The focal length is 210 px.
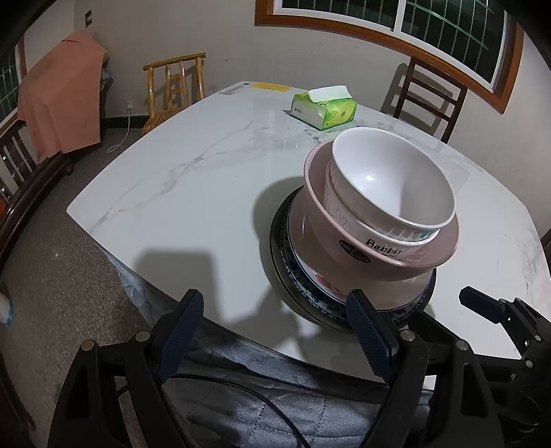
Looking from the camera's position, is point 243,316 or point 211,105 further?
point 211,105

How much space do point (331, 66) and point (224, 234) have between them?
114.8cm

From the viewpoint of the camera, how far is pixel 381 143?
18.3 cm

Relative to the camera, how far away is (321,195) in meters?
0.172

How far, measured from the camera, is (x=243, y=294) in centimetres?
20.1

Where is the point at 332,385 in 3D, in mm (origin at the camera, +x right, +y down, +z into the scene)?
(61, 167, 171)

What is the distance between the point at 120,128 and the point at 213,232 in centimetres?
236.8

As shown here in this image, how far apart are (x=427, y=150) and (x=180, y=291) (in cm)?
62.5

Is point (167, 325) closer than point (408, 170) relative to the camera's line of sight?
Yes

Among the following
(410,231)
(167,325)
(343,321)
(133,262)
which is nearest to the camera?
(167,325)

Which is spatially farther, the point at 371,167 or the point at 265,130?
the point at 265,130

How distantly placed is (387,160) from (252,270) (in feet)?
0.593

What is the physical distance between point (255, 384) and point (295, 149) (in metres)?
0.353

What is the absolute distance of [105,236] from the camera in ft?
0.754

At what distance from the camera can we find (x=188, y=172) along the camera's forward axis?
0.311 m

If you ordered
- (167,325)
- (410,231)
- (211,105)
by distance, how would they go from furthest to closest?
(211,105)
(410,231)
(167,325)

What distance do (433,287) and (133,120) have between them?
91.67 inches

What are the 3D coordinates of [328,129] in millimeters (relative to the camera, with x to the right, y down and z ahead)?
(115, -206, 424)

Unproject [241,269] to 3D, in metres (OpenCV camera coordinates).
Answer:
(-0.035, 0.047, 0.217)

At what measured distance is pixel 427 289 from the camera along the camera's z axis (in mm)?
177

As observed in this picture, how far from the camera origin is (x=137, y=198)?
0.901ft

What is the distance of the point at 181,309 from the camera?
83mm

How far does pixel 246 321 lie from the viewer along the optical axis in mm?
184
